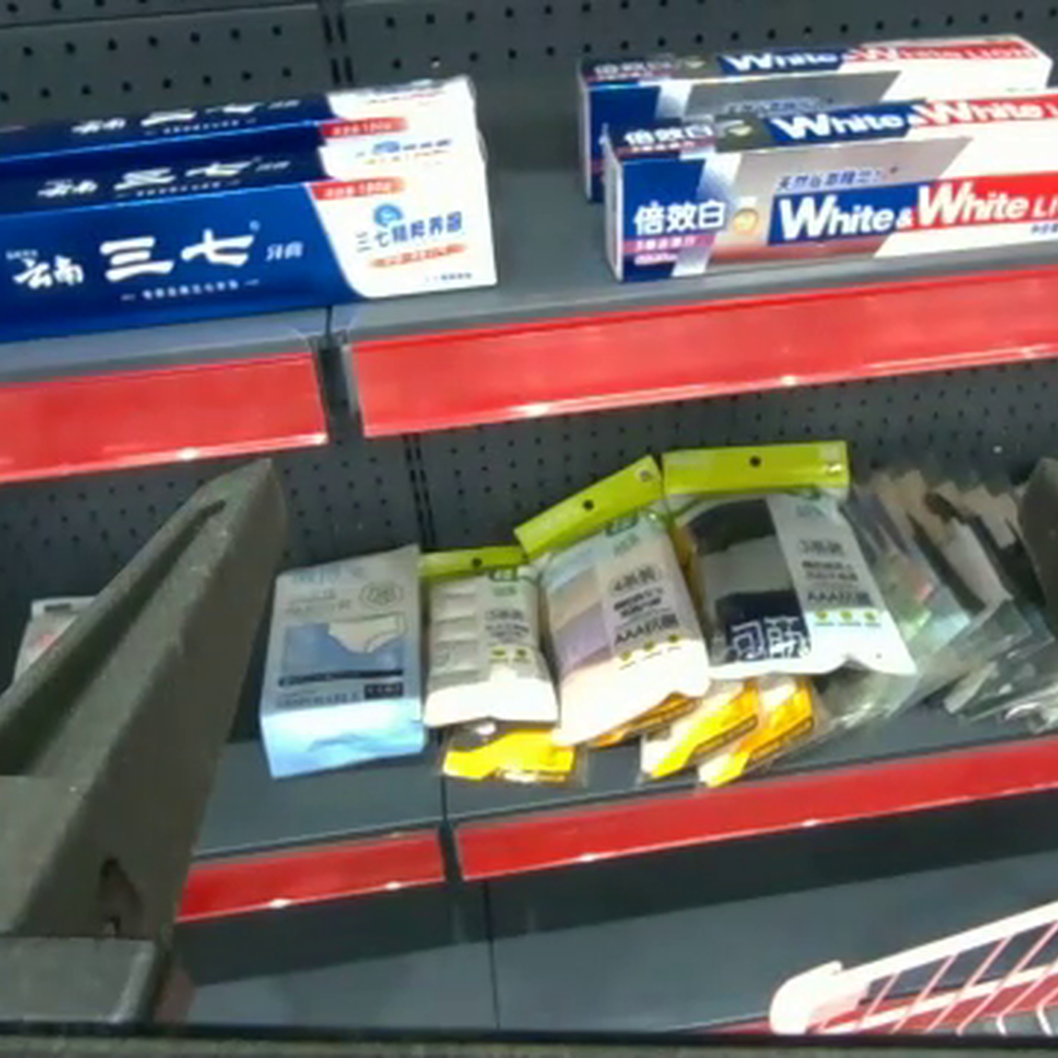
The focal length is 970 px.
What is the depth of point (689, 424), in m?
0.862
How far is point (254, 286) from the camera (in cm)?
40.7
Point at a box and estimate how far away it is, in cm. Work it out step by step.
Position in the image: (933, 174)
Endpoints: (864, 111), (878, 257)
Apparent size = √((878 - 864)² + (257 - 111)²) = 147 px
True size ≈ 6.3 cm
Depth = focal length × true size / apparent size = 970 × 6.3 / 147 = 41.6 cm
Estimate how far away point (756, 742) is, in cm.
71.7
